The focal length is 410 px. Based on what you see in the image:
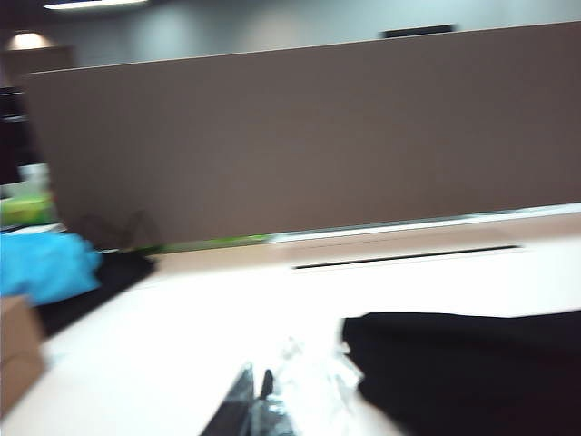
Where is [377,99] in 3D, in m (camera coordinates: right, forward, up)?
(0.135, 0.707, 0.205)

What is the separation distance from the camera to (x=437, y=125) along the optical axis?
0.72 metres

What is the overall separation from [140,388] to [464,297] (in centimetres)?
39.6

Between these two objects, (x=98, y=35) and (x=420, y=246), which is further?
(x=98, y=35)

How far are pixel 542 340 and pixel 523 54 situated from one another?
1.643ft

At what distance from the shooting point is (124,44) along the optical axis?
4.22 metres

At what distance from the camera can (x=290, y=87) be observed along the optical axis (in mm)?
697

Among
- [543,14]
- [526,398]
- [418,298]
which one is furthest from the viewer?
[543,14]

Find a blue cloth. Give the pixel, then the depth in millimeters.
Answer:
[41, 268], 563 millimeters

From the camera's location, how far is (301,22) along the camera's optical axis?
4221 mm

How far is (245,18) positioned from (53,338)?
4256mm

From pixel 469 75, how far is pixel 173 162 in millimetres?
531

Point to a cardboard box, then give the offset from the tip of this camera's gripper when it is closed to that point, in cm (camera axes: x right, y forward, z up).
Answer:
[19, 351], offset (-27.9, 33.1, -9.8)

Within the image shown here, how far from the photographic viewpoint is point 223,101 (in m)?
0.70

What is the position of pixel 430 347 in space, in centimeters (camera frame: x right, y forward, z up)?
(13.3, 41.6, -12.9)

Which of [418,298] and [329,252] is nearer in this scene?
[418,298]

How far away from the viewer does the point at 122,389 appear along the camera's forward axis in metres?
0.42

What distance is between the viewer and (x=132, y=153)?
0.73 metres

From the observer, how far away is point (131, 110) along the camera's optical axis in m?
0.70
